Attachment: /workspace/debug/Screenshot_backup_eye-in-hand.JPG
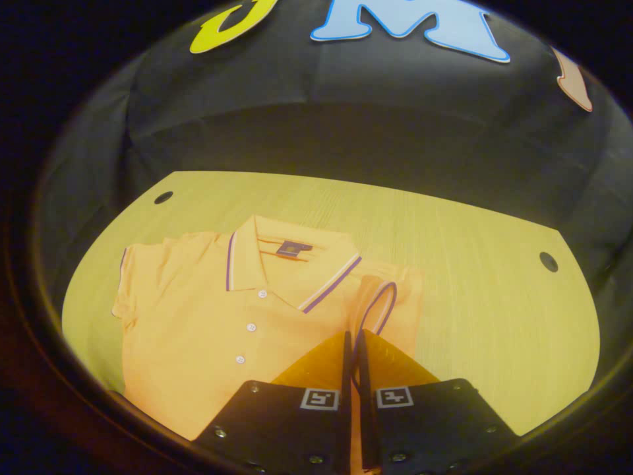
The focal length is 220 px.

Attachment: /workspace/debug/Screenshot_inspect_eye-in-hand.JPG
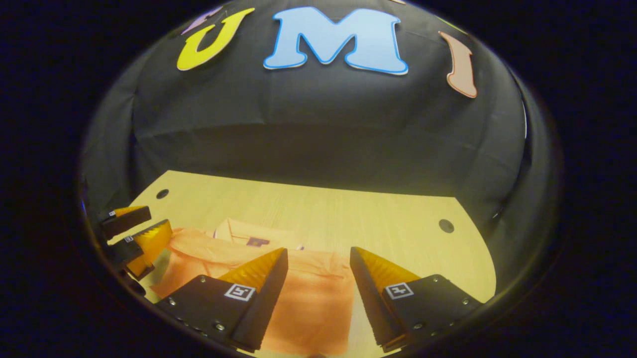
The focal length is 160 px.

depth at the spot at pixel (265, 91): 30.8 centimeters
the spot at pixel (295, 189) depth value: 39.9 centimeters
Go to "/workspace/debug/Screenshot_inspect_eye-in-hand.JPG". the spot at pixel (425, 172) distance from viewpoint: 38.0 centimeters
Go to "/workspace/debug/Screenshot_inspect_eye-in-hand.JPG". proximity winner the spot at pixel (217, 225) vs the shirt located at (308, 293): the shirt located at (308, 293)
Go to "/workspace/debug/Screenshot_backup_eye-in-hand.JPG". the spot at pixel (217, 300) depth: 20.5 centimeters
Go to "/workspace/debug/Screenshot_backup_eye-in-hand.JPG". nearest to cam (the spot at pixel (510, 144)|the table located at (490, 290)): the table located at (490, 290)
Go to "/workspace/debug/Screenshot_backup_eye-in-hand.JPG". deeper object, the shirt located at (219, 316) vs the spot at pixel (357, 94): the spot at pixel (357, 94)
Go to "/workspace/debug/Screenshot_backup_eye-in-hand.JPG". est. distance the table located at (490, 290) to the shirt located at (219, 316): 31.4 centimeters
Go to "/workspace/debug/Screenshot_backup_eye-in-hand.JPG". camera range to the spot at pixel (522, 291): 17.3 centimeters
